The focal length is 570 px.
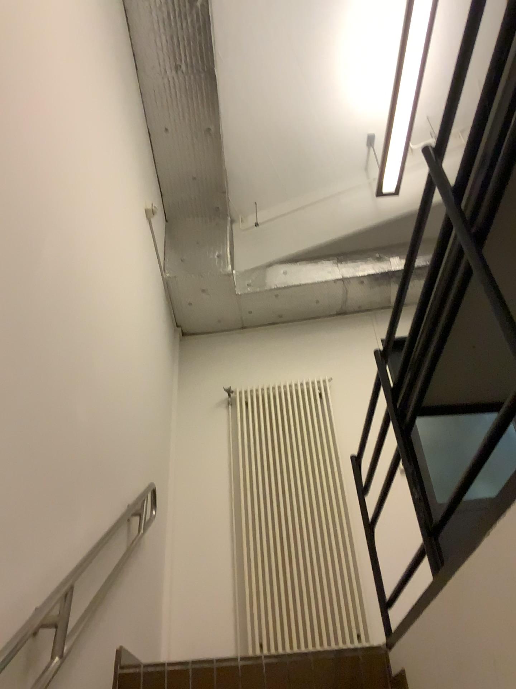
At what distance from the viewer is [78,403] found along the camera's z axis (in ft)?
7.06

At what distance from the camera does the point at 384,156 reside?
4.10m

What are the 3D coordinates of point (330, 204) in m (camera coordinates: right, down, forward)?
(0.64, -1.15, 4.91)

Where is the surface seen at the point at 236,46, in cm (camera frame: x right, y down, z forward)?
(-15, -213, 416)

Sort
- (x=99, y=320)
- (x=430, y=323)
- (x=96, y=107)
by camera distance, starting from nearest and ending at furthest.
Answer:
(x=430, y=323) < (x=99, y=320) < (x=96, y=107)

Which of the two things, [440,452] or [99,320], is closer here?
[99,320]

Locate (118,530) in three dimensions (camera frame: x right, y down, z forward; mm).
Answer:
(-633, 878, 2594)

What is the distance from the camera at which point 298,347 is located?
16.0 feet

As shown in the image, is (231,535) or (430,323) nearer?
(430,323)

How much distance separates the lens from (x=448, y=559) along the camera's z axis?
1.76 meters

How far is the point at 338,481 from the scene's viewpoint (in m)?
4.01

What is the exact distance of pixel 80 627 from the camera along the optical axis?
202cm

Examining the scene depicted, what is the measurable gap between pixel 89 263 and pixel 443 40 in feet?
10.8

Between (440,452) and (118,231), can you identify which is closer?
(118,231)

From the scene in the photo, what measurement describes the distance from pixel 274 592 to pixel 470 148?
3.09 m

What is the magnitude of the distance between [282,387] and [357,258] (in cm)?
125

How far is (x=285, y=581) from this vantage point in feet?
12.1

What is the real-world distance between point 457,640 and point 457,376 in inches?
38.8

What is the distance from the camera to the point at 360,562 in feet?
12.0

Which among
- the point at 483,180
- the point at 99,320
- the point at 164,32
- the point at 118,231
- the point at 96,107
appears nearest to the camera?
the point at 483,180

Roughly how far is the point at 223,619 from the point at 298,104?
3799mm

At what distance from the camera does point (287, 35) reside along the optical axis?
13.6ft

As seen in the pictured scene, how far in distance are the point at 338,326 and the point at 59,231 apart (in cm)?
326
